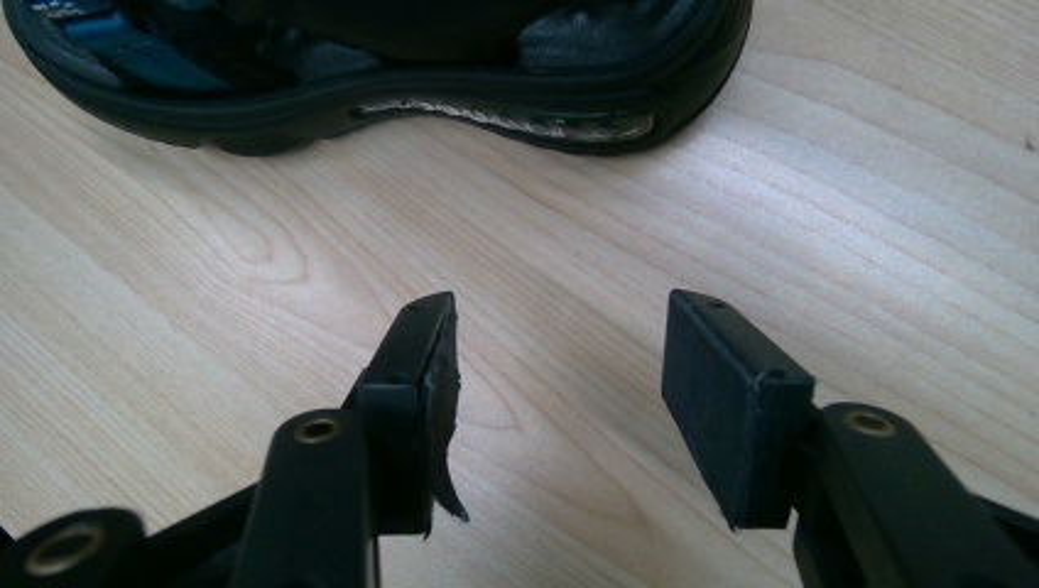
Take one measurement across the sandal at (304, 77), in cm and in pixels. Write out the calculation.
Real size ≈ 17.7 cm
Edge pixels: (45, 77), (726, 77)
Size in the image = 726 − 45 = 681 px
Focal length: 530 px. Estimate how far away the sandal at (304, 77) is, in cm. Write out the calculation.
Depth = focal length × real size ÷ size in the image = 530 × 17.7 ÷ 681 = 13.8 cm
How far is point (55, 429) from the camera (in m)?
0.165
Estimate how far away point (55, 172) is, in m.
0.177
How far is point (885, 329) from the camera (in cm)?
13.2
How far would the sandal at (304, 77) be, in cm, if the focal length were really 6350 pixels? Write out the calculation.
Depth = focal length × real size ÷ size in the image = 6350 × 17.7 ÷ 681 = 165.0 cm
